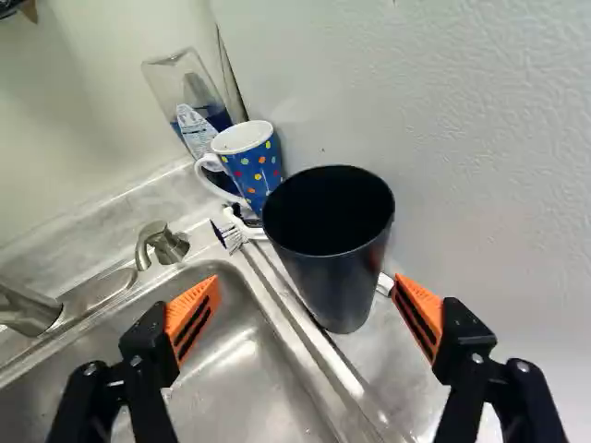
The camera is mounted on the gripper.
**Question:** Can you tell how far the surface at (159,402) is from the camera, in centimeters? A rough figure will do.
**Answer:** ~9 cm.

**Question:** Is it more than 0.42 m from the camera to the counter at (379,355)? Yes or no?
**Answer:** No.

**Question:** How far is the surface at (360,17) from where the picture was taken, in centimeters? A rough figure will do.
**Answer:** ~13 cm.

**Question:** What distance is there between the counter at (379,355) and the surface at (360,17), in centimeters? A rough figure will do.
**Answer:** ~28 cm.

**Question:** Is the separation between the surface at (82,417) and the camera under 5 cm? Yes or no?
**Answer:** No.

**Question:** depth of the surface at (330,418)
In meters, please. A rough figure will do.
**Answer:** ~0.20 m.

